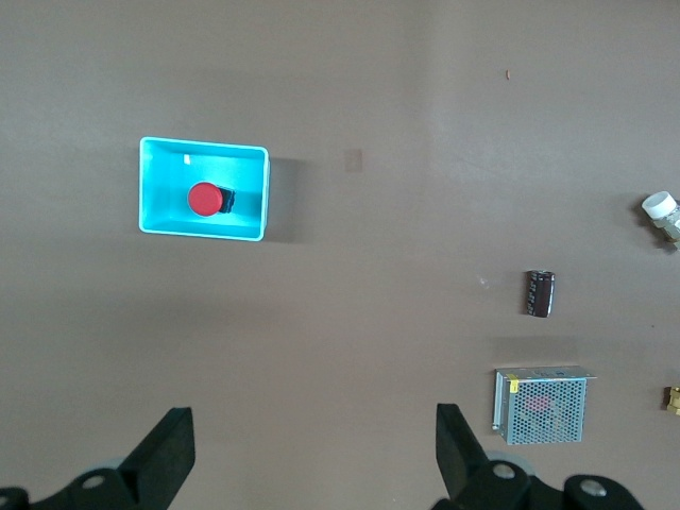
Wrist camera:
Q1. Which vertical adjustment, up or down in the camera picture, aims the jaws straight at the red button?
A1. up

Q2. How much more forward travel do the fingers need to be level with the red button?
A2. 31.4 centimeters

Q3. Left of the end effector or right of it, where's the red button?
A3. left

